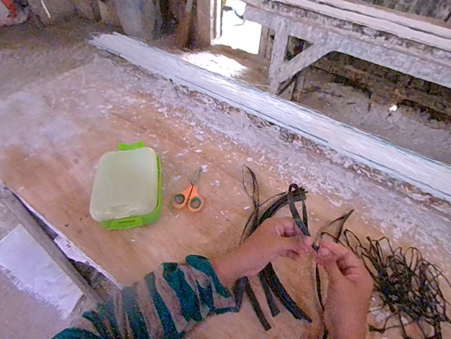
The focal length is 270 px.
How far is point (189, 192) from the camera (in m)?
0.567
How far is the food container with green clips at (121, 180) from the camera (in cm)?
52.9
